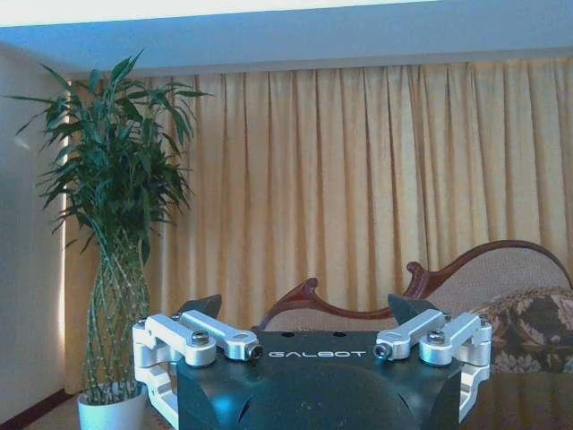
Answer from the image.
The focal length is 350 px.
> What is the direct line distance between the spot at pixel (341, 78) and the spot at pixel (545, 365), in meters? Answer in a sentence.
The spot at pixel (341, 78) and the spot at pixel (545, 365) sit about 2.1 m from each other.
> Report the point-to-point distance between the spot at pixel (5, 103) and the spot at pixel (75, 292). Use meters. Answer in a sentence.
The 3D distance between the spot at pixel (5, 103) and the spot at pixel (75, 292) comes to 1.3 m.
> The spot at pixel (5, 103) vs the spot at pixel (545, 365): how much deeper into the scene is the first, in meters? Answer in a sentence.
The difference in camera distance, the spot at pixel (5, 103) minus the spot at pixel (545, 365), is 0.6 m.
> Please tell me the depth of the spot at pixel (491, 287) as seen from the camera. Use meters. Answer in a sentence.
The spot at pixel (491, 287) appears at a camera distance of 1.8 m.
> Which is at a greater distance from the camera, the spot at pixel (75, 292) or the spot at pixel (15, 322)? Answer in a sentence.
Between the spot at pixel (75, 292) and the spot at pixel (15, 322), the object deeper in the scene is the spot at pixel (75, 292).
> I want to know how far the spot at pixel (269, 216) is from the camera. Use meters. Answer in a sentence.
The spot at pixel (269, 216) appears at a camera distance of 2.5 m.
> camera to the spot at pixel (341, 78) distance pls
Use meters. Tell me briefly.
The spot at pixel (341, 78) sits 2.6 m from the camera.
